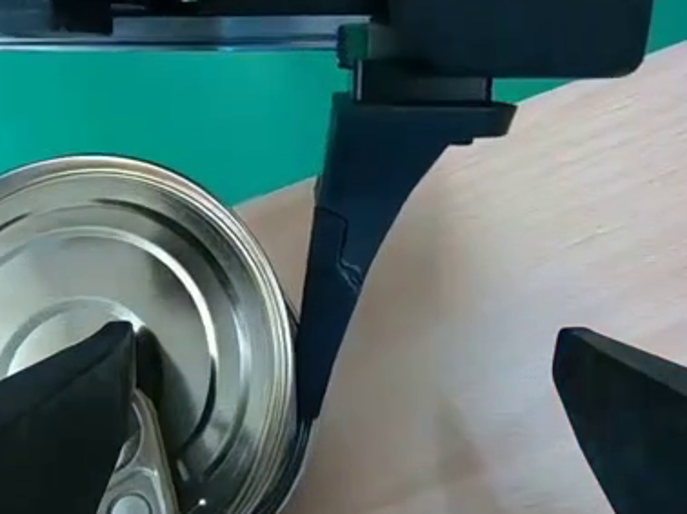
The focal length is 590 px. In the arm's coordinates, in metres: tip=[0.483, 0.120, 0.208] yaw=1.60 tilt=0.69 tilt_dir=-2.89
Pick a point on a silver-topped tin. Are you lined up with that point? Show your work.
Silver-topped tin: pixel (19, 289)
Where the gripper would land if it went straight down: (376, 391)
Gap right in the image: about -0.065 m
Gap up in the image: about 0.014 m
Image right, in the arm's axes = (cos(yaw), sin(yaw)) = (cos(1.60), sin(1.60)) = (-0.029, 1.000)
Image up, in the arm's axes = (-sin(yaw), cos(yaw)) = (-1.000, -0.029)
Move = gap right * image right + gap up * image up = -0.065 * (-0.029, 1.000) + 0.014 * (-1.000, -0.029) = (-0.012, -0.065) m
New position = tip + move = (0.483, 0.120) + (-0.012, -0.065) = (0.471, 0.055) m
Distance to move = sqrt((-0.012)^2 + (-0.065)^2) = 0.066 m
Lined up (within 0.02 m)? 0.066 >= 0.02, so no
